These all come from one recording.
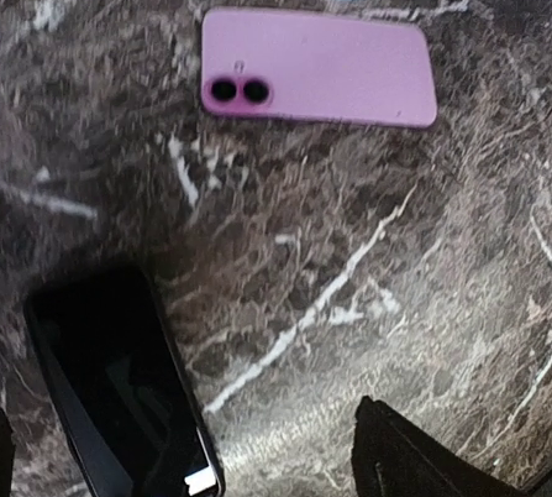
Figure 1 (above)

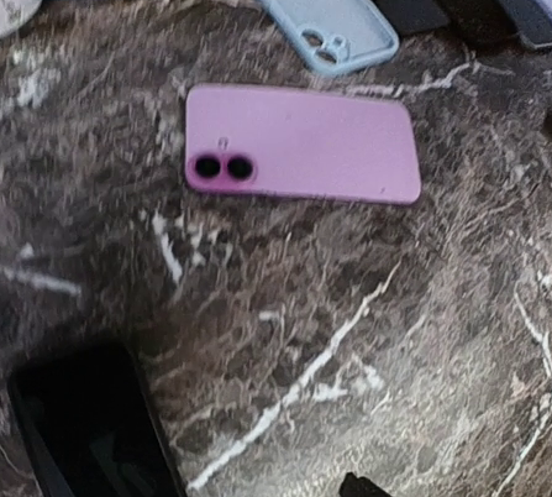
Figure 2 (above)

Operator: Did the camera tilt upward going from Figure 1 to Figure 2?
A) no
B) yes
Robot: B)
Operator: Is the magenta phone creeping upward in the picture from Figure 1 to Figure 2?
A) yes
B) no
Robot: B)
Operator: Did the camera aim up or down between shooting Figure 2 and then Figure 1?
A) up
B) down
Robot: B)
